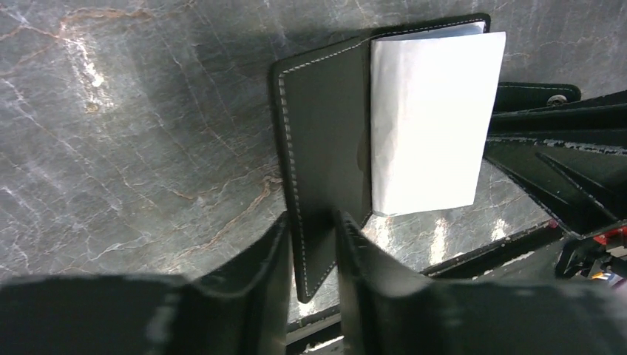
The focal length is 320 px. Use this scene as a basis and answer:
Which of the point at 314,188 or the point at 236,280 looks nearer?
the point at 236,280

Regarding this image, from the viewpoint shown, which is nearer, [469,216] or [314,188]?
[314,188]

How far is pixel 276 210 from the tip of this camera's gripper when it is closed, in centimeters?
3.3

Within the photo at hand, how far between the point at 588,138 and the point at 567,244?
0.244m

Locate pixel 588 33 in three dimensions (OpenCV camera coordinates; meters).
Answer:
(0.183, -0.099, 0.216)

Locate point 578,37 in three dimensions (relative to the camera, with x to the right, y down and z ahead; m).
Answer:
(0.175, -0.096, 0.214)

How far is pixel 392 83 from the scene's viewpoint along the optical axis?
0.495 ft

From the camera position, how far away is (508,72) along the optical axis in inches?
7.92

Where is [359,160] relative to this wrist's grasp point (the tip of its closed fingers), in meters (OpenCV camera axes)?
(0.023, -0.027, 0.014)

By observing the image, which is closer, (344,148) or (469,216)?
(344,148)

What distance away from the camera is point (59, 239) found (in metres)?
0.137

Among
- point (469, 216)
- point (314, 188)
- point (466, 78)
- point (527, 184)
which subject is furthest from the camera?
point (469, 216)

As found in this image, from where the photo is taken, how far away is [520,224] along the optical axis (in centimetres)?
28.6

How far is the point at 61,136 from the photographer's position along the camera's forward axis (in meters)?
0.122

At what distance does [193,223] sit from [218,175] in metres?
0.028

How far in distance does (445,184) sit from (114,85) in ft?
0.538

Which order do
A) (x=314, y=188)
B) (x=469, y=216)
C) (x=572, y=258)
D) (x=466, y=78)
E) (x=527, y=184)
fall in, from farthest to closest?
1. (x=572, y=258)
2. (x=469, y=216)
3. (x=527, y=184)
4. (x=466, y=78)
5. (x=314, y=188)

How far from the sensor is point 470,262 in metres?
0.288

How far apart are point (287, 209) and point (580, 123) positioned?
6.52 inches

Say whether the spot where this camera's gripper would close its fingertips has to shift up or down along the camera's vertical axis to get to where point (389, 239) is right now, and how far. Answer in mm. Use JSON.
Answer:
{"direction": "down", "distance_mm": 24}

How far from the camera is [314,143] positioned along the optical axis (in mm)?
120

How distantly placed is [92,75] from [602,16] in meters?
0.300

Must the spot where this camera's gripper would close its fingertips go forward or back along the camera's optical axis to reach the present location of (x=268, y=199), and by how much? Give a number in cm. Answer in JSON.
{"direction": "forward", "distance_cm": 2.1}

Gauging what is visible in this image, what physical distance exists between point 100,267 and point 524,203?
1.007 feet

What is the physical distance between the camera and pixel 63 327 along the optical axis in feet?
0.099

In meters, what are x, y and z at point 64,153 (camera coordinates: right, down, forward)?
(-0.100, -0.010, 0.125)

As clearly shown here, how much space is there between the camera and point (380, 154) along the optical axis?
6.72 inches
